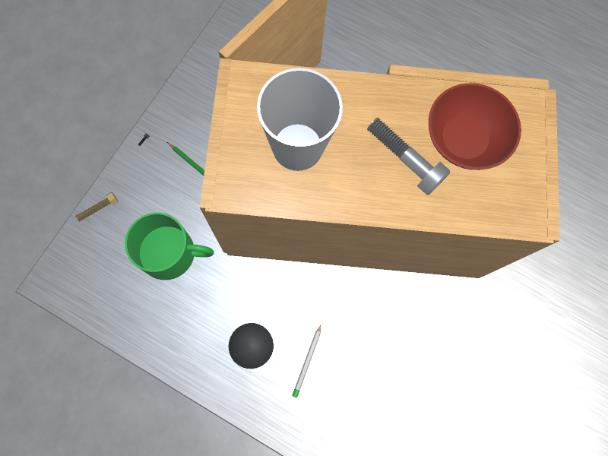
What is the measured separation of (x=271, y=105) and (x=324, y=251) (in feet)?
0.88

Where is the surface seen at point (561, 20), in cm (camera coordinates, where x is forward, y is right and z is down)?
(102.0, 46.9, -37.8)

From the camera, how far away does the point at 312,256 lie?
2.769ft

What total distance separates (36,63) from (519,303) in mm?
1795

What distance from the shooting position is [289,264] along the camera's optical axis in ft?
2.94

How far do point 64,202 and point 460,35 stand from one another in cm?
136.9

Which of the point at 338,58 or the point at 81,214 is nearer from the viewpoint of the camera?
the point at 81,214

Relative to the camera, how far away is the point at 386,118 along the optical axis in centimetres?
67.8

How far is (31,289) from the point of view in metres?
0.87

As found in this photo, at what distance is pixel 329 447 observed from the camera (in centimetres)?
82.9

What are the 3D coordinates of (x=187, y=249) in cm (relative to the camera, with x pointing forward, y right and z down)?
(82.8, -17.3, 3.2)

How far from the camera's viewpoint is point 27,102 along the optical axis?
190.9 cm

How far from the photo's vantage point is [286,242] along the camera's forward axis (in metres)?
0.77

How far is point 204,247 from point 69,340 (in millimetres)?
1107

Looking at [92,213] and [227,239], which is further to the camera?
[92,213]

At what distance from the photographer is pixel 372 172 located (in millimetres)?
661

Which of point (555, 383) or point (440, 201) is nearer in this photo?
point (440, 201)
